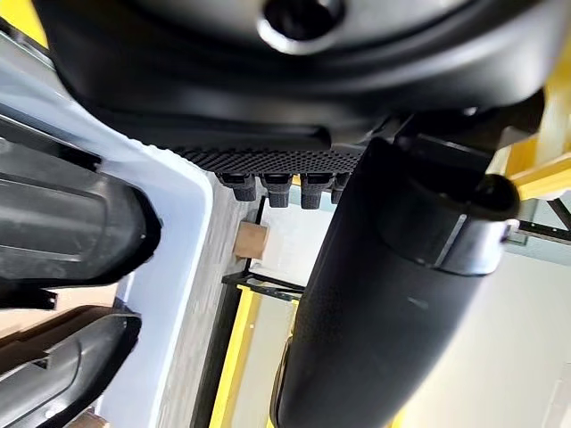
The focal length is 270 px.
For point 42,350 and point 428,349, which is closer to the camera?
point 428,349

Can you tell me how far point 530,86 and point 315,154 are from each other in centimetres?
4.9

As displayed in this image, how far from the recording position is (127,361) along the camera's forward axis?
0.389 metres

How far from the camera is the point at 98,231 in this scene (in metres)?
0.281

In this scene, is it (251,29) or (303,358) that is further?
(303,358)

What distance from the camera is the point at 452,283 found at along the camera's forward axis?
0.184 ft

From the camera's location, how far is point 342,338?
6.7 cm

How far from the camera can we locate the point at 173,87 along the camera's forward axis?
0.165 ft

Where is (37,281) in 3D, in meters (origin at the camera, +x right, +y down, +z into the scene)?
(-0.223, 0.046, 0.231)

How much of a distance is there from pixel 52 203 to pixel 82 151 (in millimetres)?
50

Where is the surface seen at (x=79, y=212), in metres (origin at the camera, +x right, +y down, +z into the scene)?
(-0.202, -0.013, 0.251)

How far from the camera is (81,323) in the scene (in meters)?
0.292

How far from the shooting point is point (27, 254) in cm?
21.4

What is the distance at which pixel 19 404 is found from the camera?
225 mm

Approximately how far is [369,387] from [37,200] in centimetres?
26.8

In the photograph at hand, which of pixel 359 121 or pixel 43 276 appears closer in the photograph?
pixel 359 121

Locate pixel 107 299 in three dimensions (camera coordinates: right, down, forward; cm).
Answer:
(-23.3, 8.8, 33.3)

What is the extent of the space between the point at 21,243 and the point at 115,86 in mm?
240

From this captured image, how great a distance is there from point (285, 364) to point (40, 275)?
10.27 inches

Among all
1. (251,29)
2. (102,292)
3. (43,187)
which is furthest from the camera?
(102,292)

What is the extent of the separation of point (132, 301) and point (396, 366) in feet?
1.383

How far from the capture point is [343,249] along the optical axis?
0.205ft

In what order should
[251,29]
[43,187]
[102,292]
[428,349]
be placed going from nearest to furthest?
[251,29] → [428,349] → [43,187] → [102,292]
